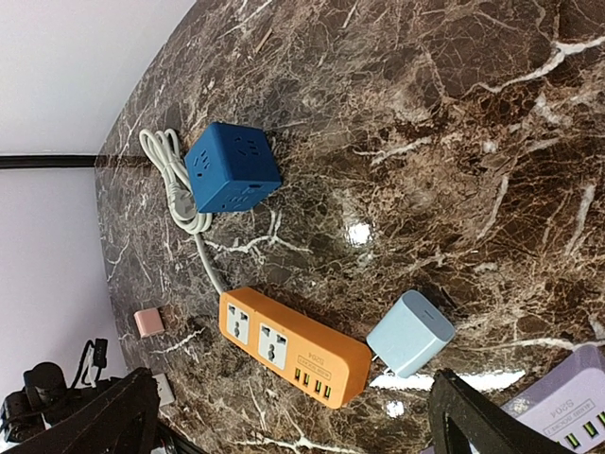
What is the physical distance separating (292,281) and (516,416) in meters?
0.21

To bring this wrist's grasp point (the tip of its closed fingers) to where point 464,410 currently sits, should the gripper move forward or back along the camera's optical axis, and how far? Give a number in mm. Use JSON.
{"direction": "back", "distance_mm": 23}

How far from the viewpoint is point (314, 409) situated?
0.28 meters

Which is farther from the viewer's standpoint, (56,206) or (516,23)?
(56,206)

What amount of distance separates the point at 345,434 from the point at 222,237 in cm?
24.3

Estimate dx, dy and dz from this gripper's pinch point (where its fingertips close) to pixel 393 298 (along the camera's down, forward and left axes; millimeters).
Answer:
(-2, 125, -70)

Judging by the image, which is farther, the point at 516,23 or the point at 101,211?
the point at 101,211

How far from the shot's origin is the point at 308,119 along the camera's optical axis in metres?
0.26

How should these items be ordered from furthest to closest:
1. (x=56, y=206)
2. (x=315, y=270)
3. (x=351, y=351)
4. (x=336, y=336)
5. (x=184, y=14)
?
(x=56, y=206), (x=184, y=14), (x=315, y=270), (x=336, y=336), (x=351, y=351)

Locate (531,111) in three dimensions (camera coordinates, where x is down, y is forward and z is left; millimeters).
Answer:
(-67, 144, -137)

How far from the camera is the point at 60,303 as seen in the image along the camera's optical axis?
71.9cm

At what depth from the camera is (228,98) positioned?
0.34 metres

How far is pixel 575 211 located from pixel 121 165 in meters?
0.72

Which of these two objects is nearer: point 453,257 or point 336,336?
point 453,257

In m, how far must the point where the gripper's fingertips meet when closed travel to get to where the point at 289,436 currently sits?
0.28

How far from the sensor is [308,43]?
0.25 meters

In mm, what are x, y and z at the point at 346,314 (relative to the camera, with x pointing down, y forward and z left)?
(68, 248, -42)

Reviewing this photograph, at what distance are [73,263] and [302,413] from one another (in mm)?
800

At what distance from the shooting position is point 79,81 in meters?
0.52

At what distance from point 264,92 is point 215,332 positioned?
289mm

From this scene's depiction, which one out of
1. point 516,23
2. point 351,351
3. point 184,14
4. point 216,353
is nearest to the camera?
point 516,23

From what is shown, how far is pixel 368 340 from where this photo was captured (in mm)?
206

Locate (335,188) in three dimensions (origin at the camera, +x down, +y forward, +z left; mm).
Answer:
(-30, 248, -32)

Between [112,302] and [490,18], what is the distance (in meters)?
0.94

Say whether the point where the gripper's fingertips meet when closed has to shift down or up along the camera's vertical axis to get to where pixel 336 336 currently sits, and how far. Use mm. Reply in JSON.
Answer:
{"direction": "down", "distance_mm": 33}

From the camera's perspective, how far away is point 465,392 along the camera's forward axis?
74 millimetres

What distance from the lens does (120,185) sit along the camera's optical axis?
24.69 inches
